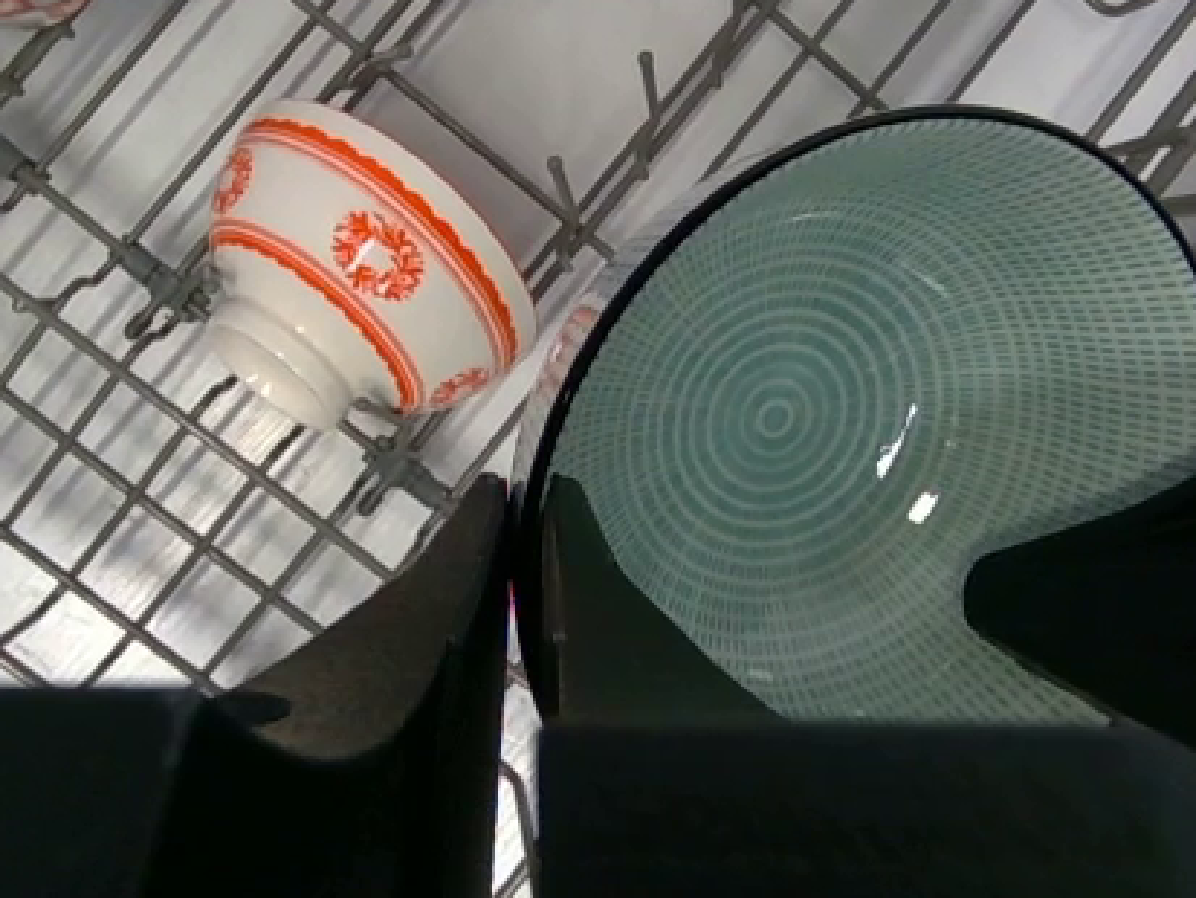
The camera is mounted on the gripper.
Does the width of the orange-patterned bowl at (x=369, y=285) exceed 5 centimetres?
yes
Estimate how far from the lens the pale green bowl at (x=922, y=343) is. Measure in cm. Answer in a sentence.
The distance from the camera to the pale green bowl at (x=922, y=343) is 18.6 centimetres.
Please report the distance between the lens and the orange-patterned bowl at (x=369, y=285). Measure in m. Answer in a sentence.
The orange-patterned bowl at (x=369, y=285) appears at a camera distance of 0.313 metres.
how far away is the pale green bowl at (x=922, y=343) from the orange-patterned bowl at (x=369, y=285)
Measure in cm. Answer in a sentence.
The Euclidean distance from the orange-patterned bowl at (x=369, y=285) to the pale green bowl at (x=922, y=343) measures 17.2 centimetres.
